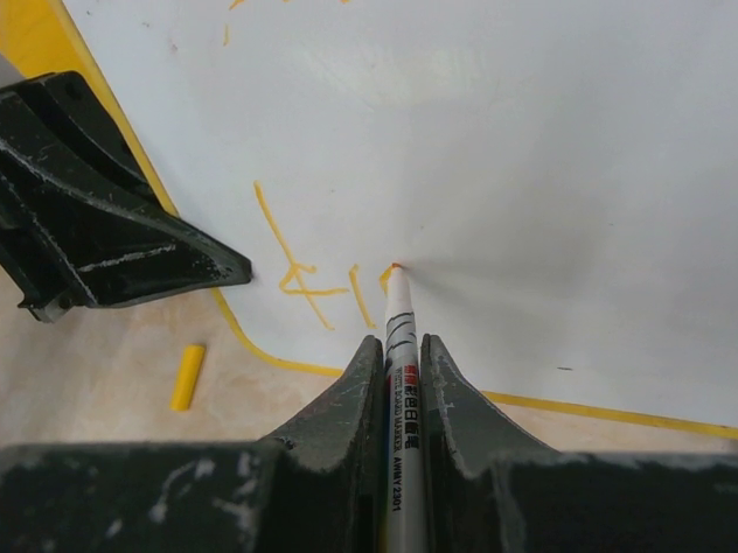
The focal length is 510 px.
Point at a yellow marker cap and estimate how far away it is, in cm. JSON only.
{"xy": [193, 355], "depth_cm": 32.3}
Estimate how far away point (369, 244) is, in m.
0.200
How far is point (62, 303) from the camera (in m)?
0.239
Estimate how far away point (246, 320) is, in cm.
26.4
